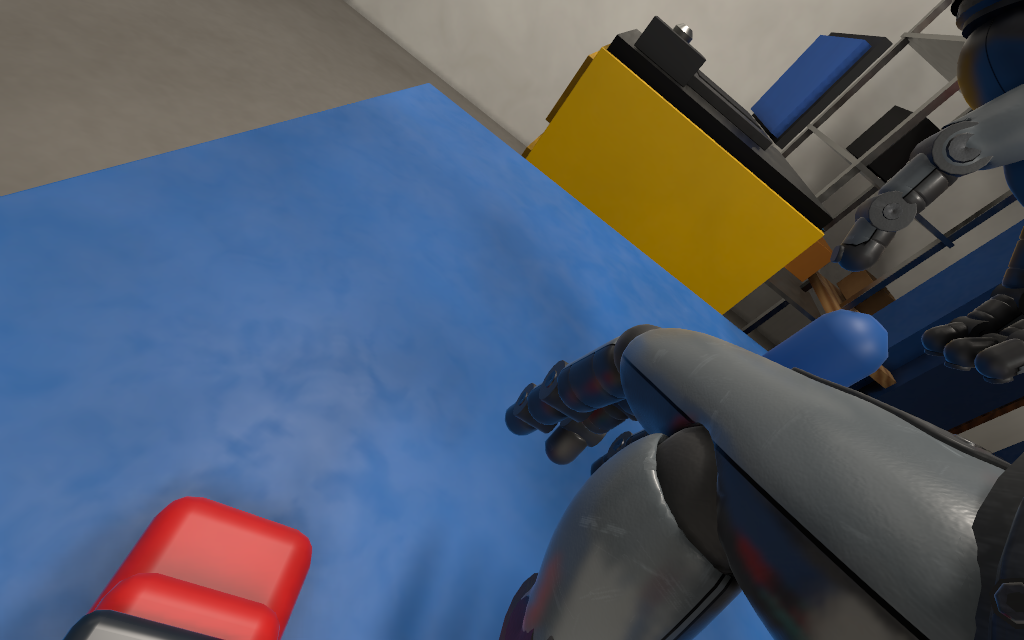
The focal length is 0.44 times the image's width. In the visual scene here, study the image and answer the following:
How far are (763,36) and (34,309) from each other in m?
3.061

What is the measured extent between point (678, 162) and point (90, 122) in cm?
153.6

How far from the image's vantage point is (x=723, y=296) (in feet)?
3.524

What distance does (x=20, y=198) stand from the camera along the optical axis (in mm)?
248

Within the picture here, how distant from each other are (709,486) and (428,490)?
0.734ft

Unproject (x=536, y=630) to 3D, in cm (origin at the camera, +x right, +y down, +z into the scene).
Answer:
(0.5, 6.0, 9.0)

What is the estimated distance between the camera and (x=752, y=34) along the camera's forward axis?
2441mm

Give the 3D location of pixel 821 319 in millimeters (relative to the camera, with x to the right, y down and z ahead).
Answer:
(397, -1, 602)

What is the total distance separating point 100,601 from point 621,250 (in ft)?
2.062

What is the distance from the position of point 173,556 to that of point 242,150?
30.7 centimetres

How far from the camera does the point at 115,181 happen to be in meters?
0.287

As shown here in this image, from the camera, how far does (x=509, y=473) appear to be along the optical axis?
1.022ft

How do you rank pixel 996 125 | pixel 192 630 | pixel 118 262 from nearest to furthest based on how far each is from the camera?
1. pixel 192 630
2. pixel 996 125
3. pixel 118 262

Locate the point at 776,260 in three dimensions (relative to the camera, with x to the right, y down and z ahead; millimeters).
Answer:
(563, -127, 1000)

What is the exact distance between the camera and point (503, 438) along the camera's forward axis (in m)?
0.328

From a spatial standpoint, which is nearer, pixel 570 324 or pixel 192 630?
pixel 192 630

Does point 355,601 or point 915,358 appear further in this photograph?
point 915,358

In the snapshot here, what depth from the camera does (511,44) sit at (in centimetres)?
277.6

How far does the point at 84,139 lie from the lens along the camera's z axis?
1.233 metres

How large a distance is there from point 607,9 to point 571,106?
2.076 meters

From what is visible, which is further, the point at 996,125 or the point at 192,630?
the point at 996,125

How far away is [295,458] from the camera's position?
0.242 metres

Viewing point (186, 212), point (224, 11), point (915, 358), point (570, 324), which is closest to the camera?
point (186, 212)
